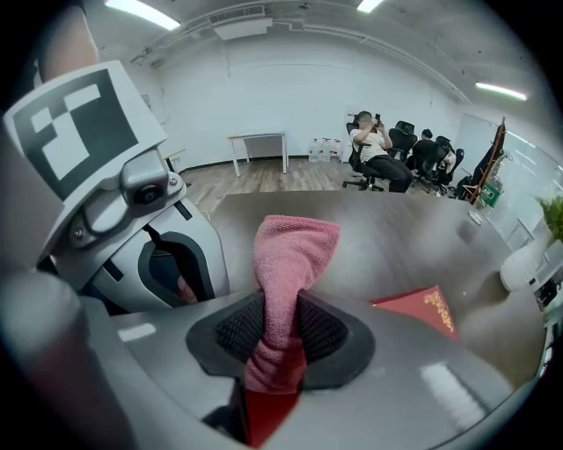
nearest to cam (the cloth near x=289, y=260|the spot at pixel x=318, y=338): The spot at pixel x=318, y=338.
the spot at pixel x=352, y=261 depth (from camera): 19.6 cm.
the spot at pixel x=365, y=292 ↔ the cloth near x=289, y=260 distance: 14.0 cm.
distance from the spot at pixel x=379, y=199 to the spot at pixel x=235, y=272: 40.4 cm.
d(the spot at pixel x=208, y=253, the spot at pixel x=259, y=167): 279.6 cm.
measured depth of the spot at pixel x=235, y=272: 19.3 cm.
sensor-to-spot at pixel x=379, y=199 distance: 32.6 cm.
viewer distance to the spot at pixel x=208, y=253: 9.8 cm.
